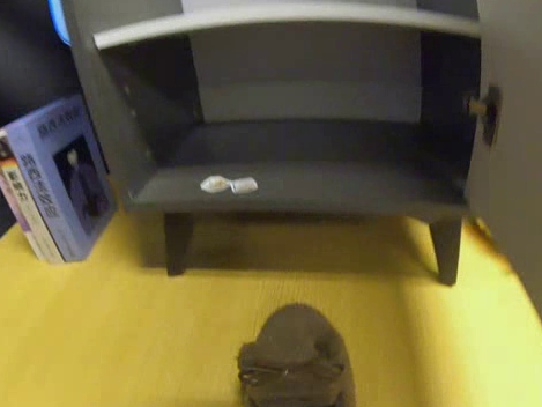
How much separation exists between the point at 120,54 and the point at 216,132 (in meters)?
0.232

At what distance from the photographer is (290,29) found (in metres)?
0.517

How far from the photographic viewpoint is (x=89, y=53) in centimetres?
30.4

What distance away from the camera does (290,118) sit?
598 mm

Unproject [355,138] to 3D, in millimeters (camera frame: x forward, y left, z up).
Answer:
(500, -113, 105)

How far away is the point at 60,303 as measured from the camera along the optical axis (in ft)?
1.433

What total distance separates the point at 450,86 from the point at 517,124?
186 millimetres

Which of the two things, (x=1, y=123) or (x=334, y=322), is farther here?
(x=1, y=123)

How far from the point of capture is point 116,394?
0.300 metres

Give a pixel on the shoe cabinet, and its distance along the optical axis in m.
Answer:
[288,96], 0.580 m

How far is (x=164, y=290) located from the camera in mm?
440

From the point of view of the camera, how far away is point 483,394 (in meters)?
0.265

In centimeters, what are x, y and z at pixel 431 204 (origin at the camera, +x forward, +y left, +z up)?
(34.1, -15.2, 0.7)

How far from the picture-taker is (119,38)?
0.303 metres

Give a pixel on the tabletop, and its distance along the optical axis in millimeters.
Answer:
(45,374), 325 millimeters

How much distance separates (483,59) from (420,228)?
0.308 m

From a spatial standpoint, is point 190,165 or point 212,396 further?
point 190,165

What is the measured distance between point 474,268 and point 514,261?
0.201 m

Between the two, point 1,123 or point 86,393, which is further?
point 1,123
